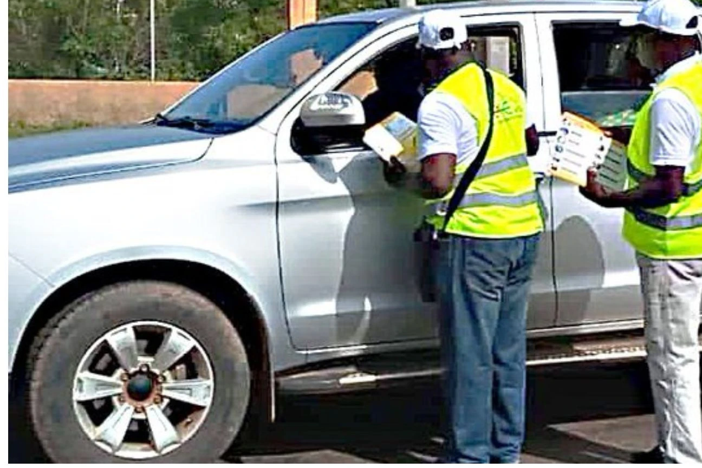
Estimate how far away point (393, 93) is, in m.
6.207
